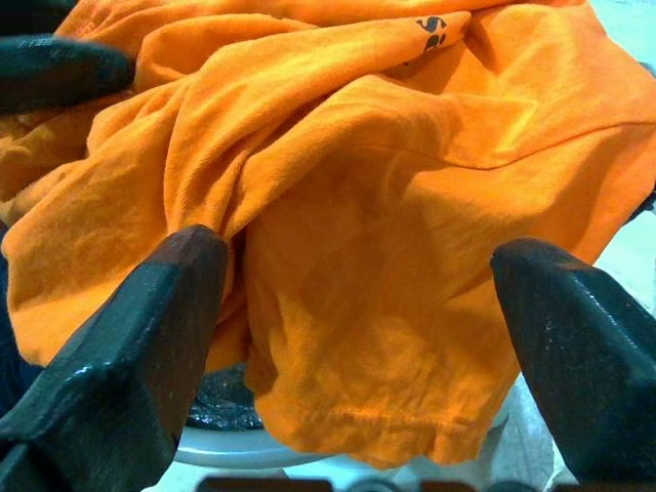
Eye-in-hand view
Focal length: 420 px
> For this image, determine the depth of the spot at pixel x=357, y=166. I need it in cm. Use a full sentence.
The z-distance from the camera to the spot at pixel x=357, y=166 is 11.7 cm.
> the camera and the spot at pixel x=611, y=428 less than 10 cm apart?
yes
> Kindly provide the distance between the spot at pixel x=350, y=53 and the spot at pixel x=611, y=428. I need it in cm. Use a full sentence.
Between the spot at pixel x=350, y=53 and the spot at pixel x=611, y=428, the distance is 11.4 cm.
> Say whether the spot at pixel x=136, y=221 is located less than 25 cm from the camera that shot this.
yes
> Which is the closer of the two, the spot at pixel x=135, y=138 or the spot at pixel x=637, y=101? Use a full sentence.
In the depth comparison of the spot at pixel x=135, y=138 and the spot at pixel x=637, y=101, the closer one is the spot at pixel x=135, y=138.
> What distance separates the spot at pixel x=350, y=53 from the camera (cm)? Use a full sentence.
From the viewpoint of this photo, the spot at pixel x=350, y=53 is 12.7 cm away.
> How far is the spot at pixel x=304, y=89 from me, looking through this camera (cm)? Use a full sentence.
The distance from the camera to the spot at pixel x=304, y=89 is 11.4 cm.
> What distance is there between the spot at pixel x=304, y=89 and the spot at pixel x=357, y=166 (cm)? Use a full sentence.
Measured point to point, the spot at pixel x=304, y=89 and the spot at pixel x=357, y=166 are 2.6 cm apart.
